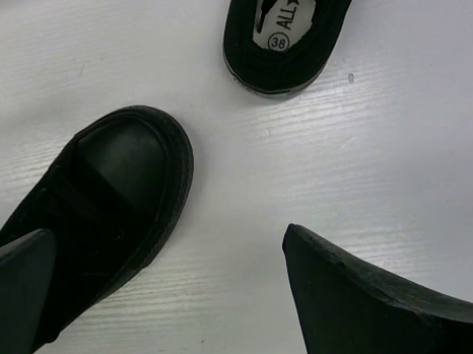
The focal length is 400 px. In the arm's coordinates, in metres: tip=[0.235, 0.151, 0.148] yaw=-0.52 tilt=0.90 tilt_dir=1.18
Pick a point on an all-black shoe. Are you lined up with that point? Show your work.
All-black shoe: at (112, 194)
Spot straight below the gripper: (206, 217)
Offset right in the image ≈ -0.038 m
Offset up in the image ≈ 0.016 m
Image right, in the arm's axes = (cos(yaw), sin(yaw)) = (cos(-0.52), sin(-0.52)) = (0.868, -0.497)
Image up, in the arm's axes = (-sin(yaw), cos(yaw)) = (0.497, 0.868)
Move = offset right × image right + offset up × image up = -0.038 × (0.868, -0.497) + 0.016 × (0.497, 0.868) = (-0.025, 0.033) m
Target = tip + move = (0.235, 0.151) + (-0.025, 0.033) = (0.210, 0.184) m
Distance to move = √((-0.025)² + 0.033²) = 0.041 m
Lined up (within 0.02 m)? 0.041 ≥ 0.02, so no
